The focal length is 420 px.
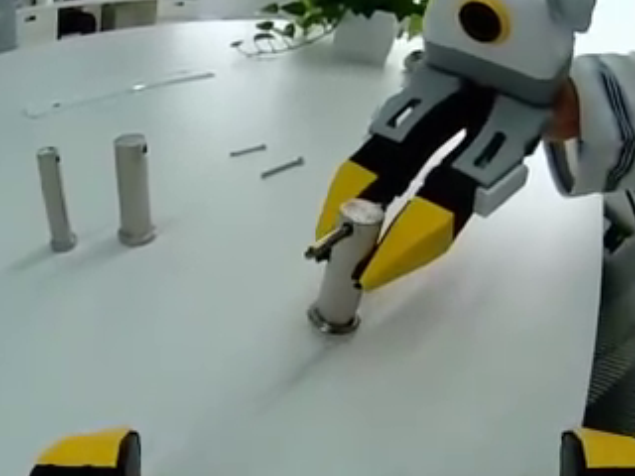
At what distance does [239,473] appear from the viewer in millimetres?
140

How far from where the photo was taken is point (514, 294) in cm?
26.2

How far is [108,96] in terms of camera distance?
47.0 centimetres

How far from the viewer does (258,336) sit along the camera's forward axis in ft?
0.661

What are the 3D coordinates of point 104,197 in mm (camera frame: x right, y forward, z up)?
(-157, 280, 31)

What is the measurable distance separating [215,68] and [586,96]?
1.862ft

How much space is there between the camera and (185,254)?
24.2 cm

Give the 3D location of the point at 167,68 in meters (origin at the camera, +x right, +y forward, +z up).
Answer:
(-0.243, 0.609, 0.273)

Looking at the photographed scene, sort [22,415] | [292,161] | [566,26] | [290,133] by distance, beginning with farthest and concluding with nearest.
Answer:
[290,133]
[292,161]
[566,26]
[22,415]

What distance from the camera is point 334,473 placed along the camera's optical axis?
0.146 metres

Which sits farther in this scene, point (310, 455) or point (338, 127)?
point (338, 127)

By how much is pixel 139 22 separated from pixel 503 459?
3.755 meters

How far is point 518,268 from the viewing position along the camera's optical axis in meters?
0.289

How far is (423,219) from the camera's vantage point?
0.573 feet

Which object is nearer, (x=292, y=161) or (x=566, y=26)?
(x=566, y=26)

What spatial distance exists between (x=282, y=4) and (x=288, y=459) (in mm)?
874

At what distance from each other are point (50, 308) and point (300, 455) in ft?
0.485

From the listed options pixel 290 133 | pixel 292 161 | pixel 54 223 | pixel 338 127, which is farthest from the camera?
pixel 338 127

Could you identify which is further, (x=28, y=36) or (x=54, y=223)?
(x=28, y=36)

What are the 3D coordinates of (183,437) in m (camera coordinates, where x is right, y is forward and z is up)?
(-0.055, 0.149, -0.079)

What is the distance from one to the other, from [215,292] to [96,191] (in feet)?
0.474

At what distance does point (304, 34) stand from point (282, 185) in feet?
2.400

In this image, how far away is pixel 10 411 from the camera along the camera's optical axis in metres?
0.135
